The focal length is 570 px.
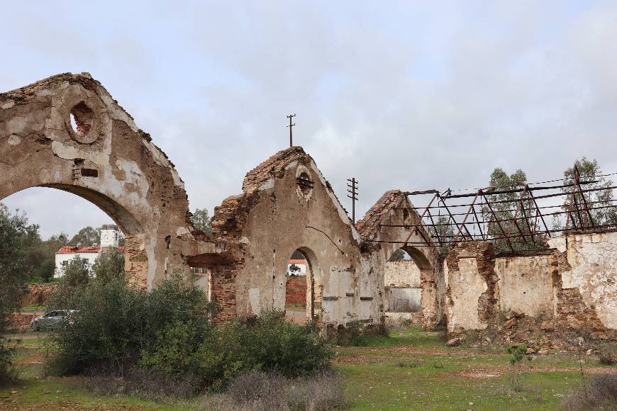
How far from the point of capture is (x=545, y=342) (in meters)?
17.2

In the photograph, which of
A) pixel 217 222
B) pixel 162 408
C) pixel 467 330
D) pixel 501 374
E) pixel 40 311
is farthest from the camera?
pixel 40 311

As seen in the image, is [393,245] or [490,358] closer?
[490,358]

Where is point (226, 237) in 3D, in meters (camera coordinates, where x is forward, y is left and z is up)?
(14.88, 2.13, -0.84)

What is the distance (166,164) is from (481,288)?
1175cm

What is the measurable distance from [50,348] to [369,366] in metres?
6.95

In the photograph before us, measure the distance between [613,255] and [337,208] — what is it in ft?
28.1

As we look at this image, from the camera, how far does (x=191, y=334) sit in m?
10.1

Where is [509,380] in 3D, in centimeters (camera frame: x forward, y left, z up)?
(1078, -378, -330)

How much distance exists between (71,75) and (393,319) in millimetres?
23150

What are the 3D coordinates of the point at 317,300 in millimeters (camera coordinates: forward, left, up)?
(18672, -289, -3082)

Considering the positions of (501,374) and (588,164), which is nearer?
(501,374)

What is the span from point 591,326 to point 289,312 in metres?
21.2

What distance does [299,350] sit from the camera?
1120 centimetres

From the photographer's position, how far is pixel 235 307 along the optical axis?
14750 mm

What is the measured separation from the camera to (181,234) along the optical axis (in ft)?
44.0

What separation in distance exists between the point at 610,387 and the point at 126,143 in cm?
1013

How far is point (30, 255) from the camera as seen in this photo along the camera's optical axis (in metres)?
45.4

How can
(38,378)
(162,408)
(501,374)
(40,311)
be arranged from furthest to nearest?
(40,311) → (501,374) → (38,378) → (162,408)

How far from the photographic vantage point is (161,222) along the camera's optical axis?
42.5ft

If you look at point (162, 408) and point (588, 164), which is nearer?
point (162, 408)

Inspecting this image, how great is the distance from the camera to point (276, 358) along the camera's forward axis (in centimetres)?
1079

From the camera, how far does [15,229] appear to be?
12.0m
